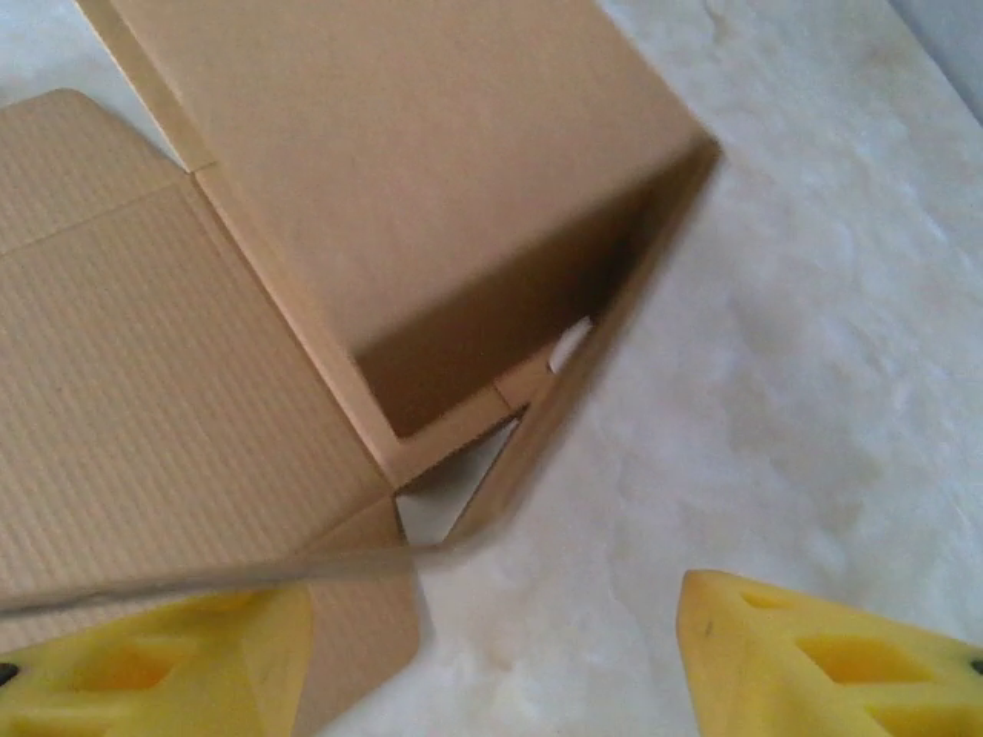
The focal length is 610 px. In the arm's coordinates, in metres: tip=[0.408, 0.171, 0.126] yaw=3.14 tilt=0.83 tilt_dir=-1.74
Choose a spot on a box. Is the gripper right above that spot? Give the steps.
Box: at (257, 329)
Going straight down, the gripper lands at: (430, 604)
Gap right in the picture ≈ -0.064 m
Gap up in the picture ≈ 0.091 m
Picture right, in the arm's axes = (cos(yaw), sin(yaw)) = (cos(3.14), sin(3.14)) = (-1.000, 0.002)
Picture up, in the arm's axes = (-sin(yaw), cos(yaw)) = (-0.002, -1.000)
Move = gap right * picture right + gap up * picture up = -0.064 * (-1.000, 0.002) + 0.091 * (-0.002, -1.000) = (0.064, -0.091) m
New position = tip + move = (0.408, 0.171) + (0.064, -0.091) = (0.472, 0.080) m
Distance to move = sqrt(0.064^2 + (-0.091)^2) = 0.111 m
Lined up (within 0.02 m)? 0.111 >= 0.02, so no
